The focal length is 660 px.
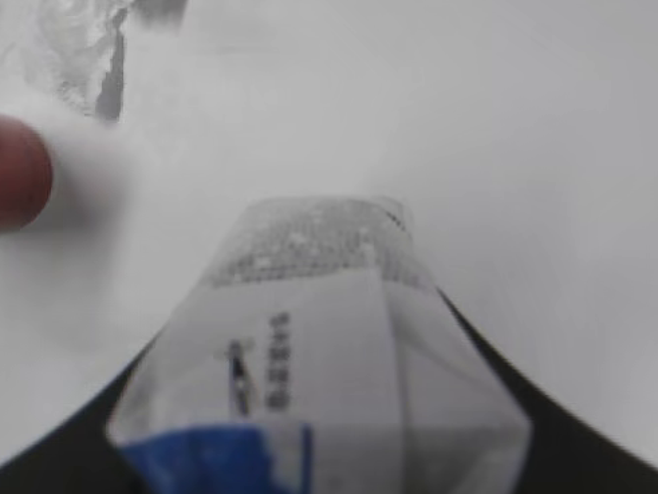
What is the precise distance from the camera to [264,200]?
310mm

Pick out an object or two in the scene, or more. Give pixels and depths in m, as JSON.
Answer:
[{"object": "milk", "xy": [320, 406], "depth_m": 0.061}]

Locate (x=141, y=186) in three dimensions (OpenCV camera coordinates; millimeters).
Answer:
(-88, -28, 305)

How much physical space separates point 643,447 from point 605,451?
1.012ft

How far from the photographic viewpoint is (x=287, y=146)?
0.308 metres

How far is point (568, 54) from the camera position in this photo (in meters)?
0.311

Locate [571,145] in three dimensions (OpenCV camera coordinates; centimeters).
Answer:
(11.7, -4.9, 31.8)

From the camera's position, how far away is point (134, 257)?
1.017 ft

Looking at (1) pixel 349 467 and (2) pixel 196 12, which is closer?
(1) pixel 349 467

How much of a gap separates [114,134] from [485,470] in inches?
10.44

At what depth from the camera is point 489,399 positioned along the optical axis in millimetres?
84

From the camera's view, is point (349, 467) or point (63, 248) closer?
point (349, 467)

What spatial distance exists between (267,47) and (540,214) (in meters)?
0.154

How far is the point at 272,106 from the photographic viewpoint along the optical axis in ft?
0.999

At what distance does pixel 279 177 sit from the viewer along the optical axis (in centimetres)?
30.9

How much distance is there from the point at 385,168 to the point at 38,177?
0.155 metres

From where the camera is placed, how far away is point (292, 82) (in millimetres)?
304

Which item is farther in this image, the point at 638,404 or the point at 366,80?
the point at 638,404
